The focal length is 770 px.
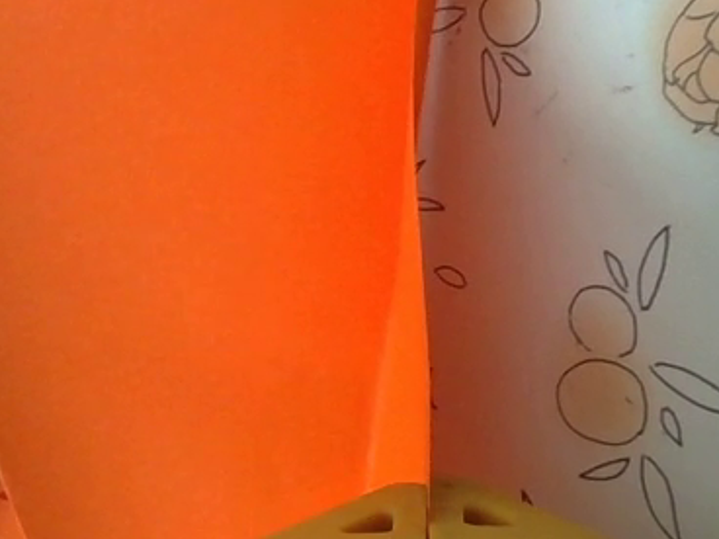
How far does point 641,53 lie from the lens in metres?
0.085

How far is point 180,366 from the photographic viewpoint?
11.5cm

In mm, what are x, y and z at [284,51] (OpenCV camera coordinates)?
(-10, -29, 102)

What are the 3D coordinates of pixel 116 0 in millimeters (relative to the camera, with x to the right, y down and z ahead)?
(-32, -36, 103)

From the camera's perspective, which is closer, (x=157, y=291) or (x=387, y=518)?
(x=387, y=518)

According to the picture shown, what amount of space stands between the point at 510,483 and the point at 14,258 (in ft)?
0.254

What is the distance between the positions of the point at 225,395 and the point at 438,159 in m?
0.046

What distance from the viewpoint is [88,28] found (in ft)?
0.342

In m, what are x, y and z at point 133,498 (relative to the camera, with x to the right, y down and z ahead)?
(-0.034, 0.035, 0.122)

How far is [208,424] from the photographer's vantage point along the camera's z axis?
11.7cm

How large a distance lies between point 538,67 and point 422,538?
58 millimetres

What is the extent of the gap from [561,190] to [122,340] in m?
0.066

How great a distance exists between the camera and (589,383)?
9.5 cm

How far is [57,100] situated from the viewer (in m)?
0.107

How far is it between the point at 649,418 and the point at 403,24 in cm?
5.8

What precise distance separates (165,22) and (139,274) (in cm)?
3.5

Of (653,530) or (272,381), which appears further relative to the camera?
(272,381)

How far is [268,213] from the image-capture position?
0.352 feet

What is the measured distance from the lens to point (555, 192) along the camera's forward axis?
9.6 centimetres

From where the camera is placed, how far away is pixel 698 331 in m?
0.084
